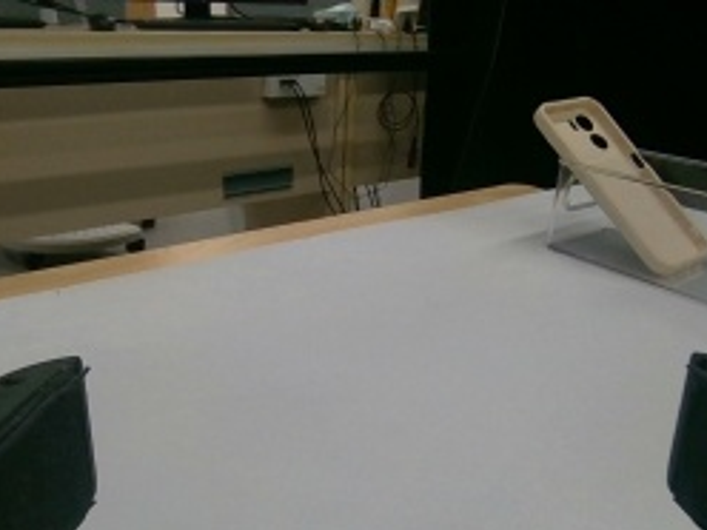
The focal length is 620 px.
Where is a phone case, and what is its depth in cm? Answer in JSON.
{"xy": [591, 146], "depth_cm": 51.4}
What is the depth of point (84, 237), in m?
1.908
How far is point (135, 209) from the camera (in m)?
1.518
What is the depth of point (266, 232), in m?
0.601
